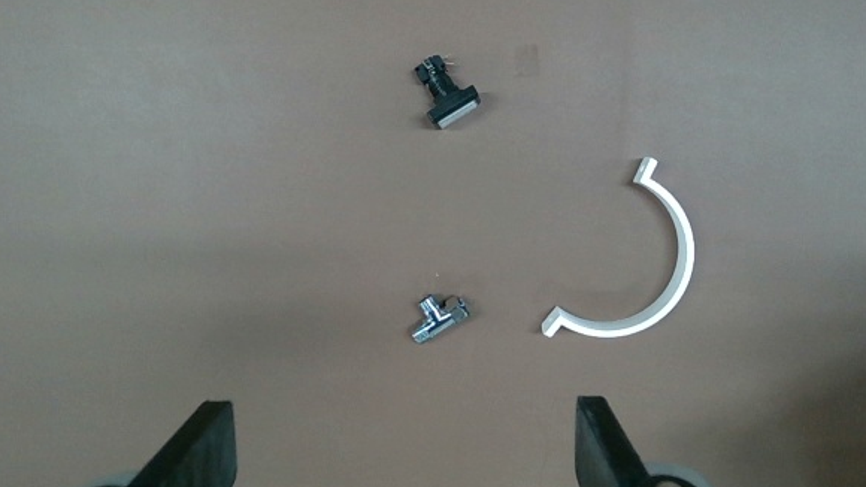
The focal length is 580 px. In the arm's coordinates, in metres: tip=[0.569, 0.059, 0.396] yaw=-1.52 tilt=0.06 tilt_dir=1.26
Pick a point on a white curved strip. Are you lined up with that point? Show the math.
White curved strip: pixel (562, 320)
Going straight down, the gripper lands at: (457, 229)
Gap right in the picture ~ 0.098 m
Gap up in the picture ~ -0.086 m
Picture right, in the arm's axes = (cos(yaw), sin(yaw)) = (cos(-1.52), sin(-1.52)) = (0.051, -0.999)
Picture up, in the arm's axes = (-sin(yaw), cos(yaw)) = (0.999, 0.051)
Move = gap right * picture right + gap up * picture up = 0.098 * (0.051, -0.999) + (-0.086) * (0.999, 0.051) = (-0.081, -0.102) m
Target = tip + move = (0.569, 0.059) + (-0.081, -0.102) = (0.488, -0.043) m
Length of the move = sqrt((-0.081)**2 + (-0.102)**2) = 0.130 m
Lined up (within 0.02 m)? 0.130 >= 0.02, so no
